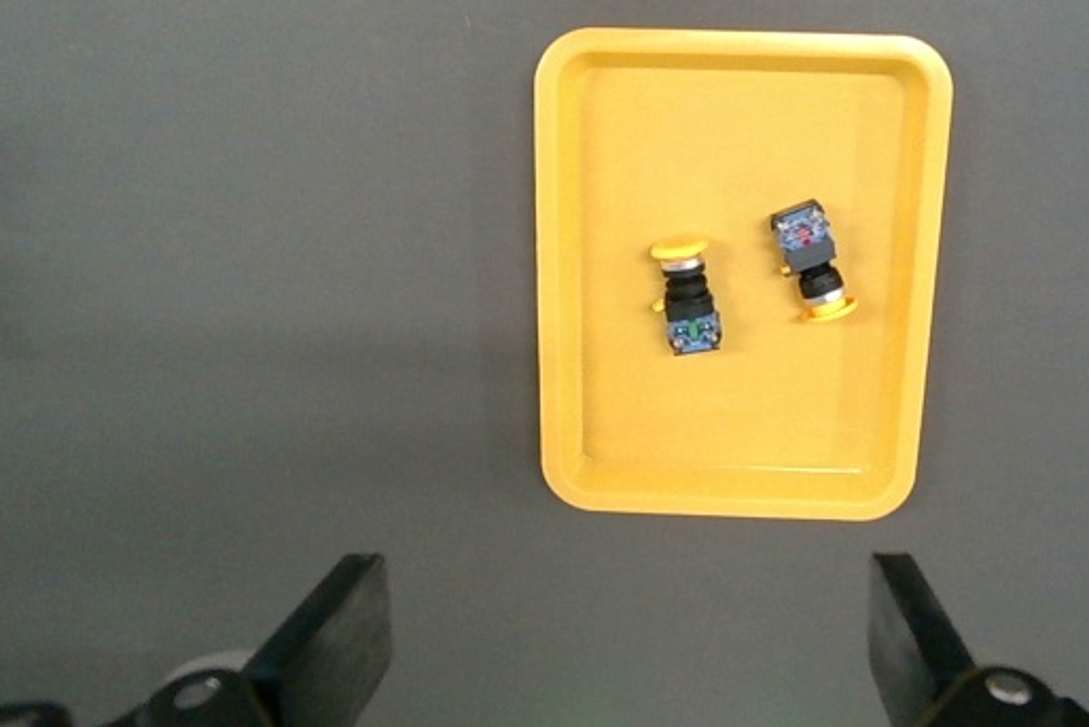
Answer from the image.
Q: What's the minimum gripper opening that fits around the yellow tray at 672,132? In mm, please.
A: 263 mm
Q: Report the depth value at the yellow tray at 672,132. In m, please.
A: 0.555 m
